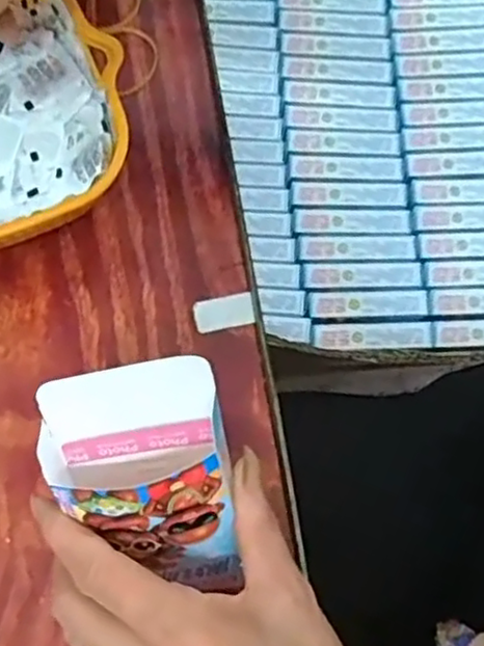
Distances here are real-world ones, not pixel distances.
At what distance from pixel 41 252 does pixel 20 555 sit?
15.9cm

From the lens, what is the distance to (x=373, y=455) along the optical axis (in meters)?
0.525

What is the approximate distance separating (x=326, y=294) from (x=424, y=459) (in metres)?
0.144

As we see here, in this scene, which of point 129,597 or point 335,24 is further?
point 335,24

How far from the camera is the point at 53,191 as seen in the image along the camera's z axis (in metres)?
0.334

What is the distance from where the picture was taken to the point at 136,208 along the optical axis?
386 millimetres

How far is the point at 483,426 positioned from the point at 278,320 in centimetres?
16.6

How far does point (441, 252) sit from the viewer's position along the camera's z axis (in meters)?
0.575

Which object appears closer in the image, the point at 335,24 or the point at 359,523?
the point at 359,523

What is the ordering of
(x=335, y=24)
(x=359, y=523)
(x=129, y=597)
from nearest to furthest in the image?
1. (x=129, y=597)
2. (x=359, y=523)
3. (x=335, y=24)

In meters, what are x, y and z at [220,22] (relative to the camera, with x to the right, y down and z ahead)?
(-0.020, -0.248, 0.619)

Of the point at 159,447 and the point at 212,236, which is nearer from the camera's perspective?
the point at 159,447

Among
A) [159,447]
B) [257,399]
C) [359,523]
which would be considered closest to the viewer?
[159,447]

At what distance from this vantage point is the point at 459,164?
1.972 feet

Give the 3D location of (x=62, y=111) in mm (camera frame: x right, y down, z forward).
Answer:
(-88, -102, 349)

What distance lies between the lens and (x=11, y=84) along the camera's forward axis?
13.92 inches

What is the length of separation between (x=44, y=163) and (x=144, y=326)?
9.4cm

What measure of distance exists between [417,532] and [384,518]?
2.4 centimetres

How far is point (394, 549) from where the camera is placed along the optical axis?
509 millimetres

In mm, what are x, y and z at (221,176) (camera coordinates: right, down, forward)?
(-12, -79, 396)

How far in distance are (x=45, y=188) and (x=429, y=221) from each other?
0.346 meters

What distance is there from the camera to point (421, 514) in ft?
1.678

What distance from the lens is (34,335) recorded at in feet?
1.188
